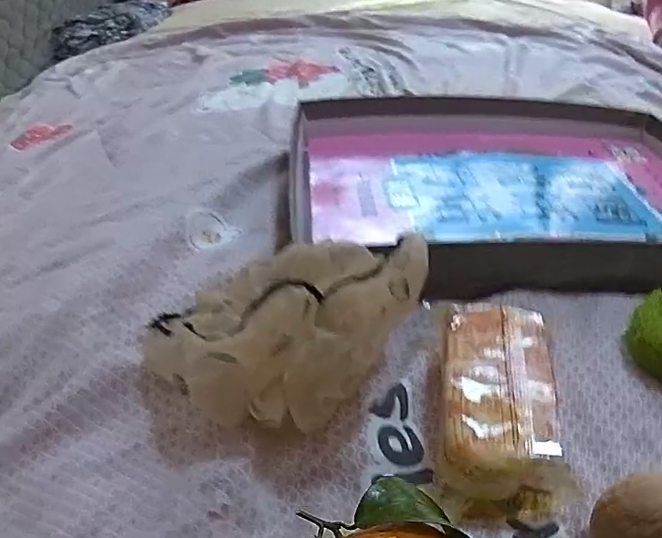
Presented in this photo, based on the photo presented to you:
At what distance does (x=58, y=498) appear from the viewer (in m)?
0.168

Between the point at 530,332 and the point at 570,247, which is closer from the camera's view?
the point at 530,332

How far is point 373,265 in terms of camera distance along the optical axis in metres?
0.196

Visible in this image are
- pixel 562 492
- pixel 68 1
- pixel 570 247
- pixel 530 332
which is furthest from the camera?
pixel 68 1

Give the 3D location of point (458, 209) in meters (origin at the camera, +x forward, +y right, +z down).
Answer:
(0.333, 0.075, -0.037)

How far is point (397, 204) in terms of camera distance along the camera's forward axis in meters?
0.341

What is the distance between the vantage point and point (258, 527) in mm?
160

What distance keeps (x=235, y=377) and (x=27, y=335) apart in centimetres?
13.8

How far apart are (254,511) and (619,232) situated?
26.7 centimetres

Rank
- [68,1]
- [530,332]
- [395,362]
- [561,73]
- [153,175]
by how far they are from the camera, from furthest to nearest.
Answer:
[68,1] > [561,73] > [153,175] > [395,362] > [530,332]

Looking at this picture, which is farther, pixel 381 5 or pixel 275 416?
pixel 381 5

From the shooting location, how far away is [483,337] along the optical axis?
0.200m

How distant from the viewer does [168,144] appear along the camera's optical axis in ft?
1.469

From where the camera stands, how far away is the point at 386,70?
1.960ft

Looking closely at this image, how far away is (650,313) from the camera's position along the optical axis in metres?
0.214

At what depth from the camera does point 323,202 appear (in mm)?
347

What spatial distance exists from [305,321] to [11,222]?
29.2 cm

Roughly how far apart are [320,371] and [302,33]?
2.390 feet

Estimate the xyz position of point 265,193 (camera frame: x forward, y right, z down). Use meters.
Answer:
(0.358, -0.042, -0.049)

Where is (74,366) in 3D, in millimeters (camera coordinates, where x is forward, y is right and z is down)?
(224, -111, 36)

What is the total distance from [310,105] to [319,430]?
30.7 centimetres

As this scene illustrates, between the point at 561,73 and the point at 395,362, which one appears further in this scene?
the point at 561,73

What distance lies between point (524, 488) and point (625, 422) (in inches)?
2.28
